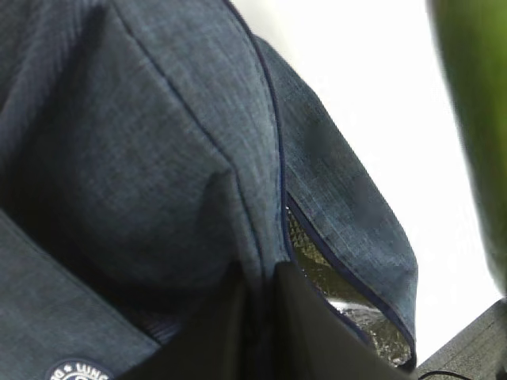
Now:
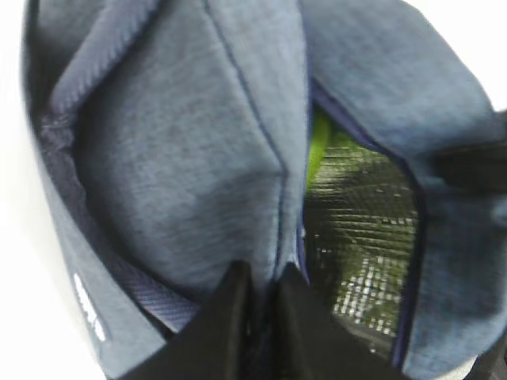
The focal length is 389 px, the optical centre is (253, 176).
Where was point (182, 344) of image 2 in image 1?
on the gripper
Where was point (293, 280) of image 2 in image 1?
on the gripper
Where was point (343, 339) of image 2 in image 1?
on the gripper
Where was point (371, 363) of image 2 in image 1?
on the gripper
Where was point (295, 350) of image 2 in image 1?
on the gripper
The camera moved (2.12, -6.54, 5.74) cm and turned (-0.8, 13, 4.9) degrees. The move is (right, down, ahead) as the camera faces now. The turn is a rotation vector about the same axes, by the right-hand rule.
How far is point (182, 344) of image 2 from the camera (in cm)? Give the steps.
In image 1: it moves with the camera, so can't triangulate
Depth ≈ 7.3 cm
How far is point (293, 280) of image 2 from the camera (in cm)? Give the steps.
In image 1: it moves with the camera, so can't triangulate
Depth ≈ 10.3 cm
